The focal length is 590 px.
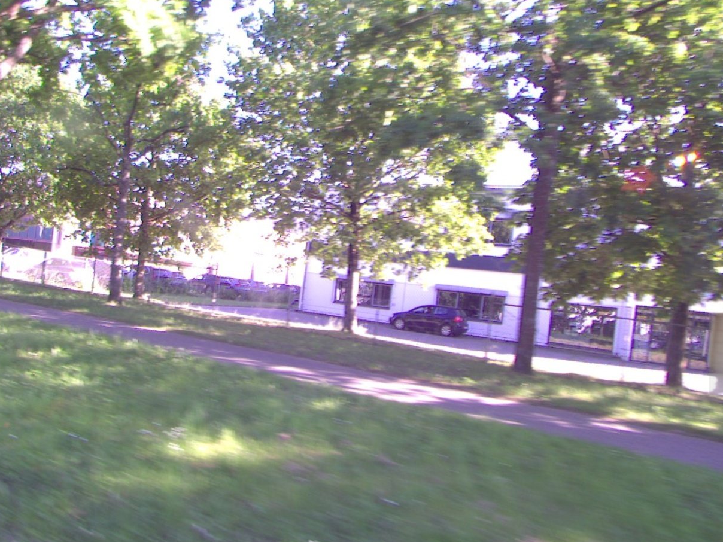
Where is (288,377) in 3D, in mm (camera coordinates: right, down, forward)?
(-1021, 1423, 8051)

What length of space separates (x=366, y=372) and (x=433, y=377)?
1150 millimetres

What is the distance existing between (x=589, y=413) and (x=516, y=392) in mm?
1201

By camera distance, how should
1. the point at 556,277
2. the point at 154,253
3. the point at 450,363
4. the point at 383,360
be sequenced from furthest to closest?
the point at 154,253 → the point at 556,277 → the point at 450,363 → the point at 383,360

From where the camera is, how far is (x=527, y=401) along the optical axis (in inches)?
359

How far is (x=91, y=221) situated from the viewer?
23.9 metres

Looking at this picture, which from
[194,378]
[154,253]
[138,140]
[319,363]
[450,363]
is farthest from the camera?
[154,253]

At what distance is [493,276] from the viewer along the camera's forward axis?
31.3 metres

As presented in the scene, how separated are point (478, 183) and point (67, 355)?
5854 millimetres

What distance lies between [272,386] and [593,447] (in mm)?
3740

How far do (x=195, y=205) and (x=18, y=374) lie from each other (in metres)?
16.8

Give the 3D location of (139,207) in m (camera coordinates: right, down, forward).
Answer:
(-8.72, -2.37, 22.87)

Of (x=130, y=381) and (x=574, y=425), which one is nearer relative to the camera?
(x=130, y=381)

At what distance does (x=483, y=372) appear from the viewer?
11.4 metres

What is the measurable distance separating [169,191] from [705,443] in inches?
809

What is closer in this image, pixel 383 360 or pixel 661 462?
pixel 661 462

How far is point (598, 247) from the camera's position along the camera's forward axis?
15.4 metres

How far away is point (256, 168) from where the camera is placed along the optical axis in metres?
19.3

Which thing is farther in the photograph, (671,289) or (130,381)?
(671,289)

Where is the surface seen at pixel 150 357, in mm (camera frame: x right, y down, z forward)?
(-3156, 1237, 8618)

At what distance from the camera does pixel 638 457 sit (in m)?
6.10

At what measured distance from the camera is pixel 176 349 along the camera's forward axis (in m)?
10.0

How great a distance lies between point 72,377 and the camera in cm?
679
